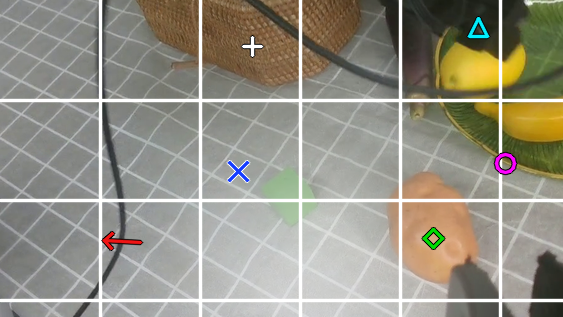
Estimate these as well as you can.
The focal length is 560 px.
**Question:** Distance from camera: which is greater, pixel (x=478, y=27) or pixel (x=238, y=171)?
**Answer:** pixel (x=238, y=171)

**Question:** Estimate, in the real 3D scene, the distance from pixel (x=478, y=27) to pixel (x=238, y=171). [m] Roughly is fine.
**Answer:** About 0.29 m apart.

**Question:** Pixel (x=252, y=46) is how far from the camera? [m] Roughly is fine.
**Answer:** Somewhere near 0.60 m.

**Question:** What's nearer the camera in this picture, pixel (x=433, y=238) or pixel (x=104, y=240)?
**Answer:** That's pixel (x=433, y=238).

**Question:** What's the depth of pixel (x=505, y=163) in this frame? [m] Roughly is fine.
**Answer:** Around 0.48 m.

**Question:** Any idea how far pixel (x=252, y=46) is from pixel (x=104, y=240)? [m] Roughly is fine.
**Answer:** That's roughly 0.25 m.

